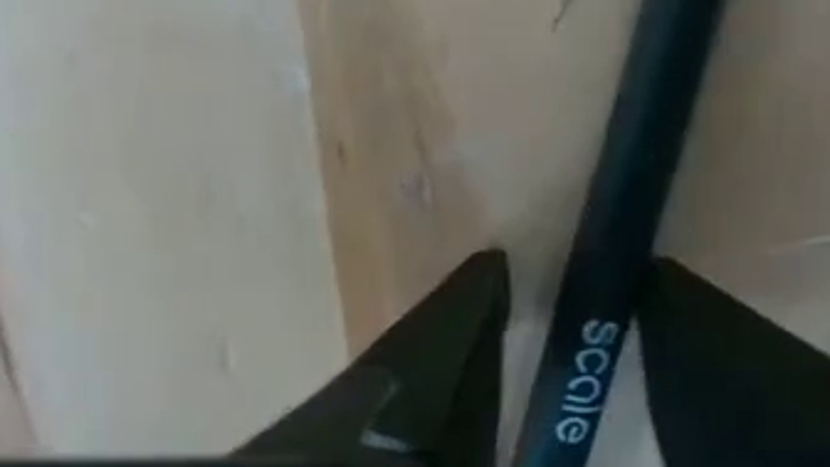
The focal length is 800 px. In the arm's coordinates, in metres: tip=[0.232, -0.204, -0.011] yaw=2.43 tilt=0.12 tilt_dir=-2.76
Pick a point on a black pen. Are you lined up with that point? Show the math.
Black pen: pixel (636, 196)
Going straight down, the gripper lands at: (569, 291)
Offset right in the picture ≈ 0.006 m
Offset up in the picture ≈ 0.017 m
Picture right, in the arm's axes = (cos(yaw), sin(yaw)) = (cos(2.43), sin(2.43)) = (-0.757, 0.653)
Picture up, in the arm's axes = (-sin(yaw), cos(yaw)) = (-0.653, -0.757)
Move = offset right · picture right + offset up · picture up = 0.006 · (-0.757, 0.653) + 0.017 · (-0.653, -0.757) = (-0.016, -0.009) m
Goal = tip + move = (0.232, -0.204) + (-0.016, -0.009) = (0.216, -0.213) m
Distance to move = √((-0.016)² + (-0.009)²) = 0.018 m
Lined up (within 0.02 m)? 0.018 < 0.02, so yes
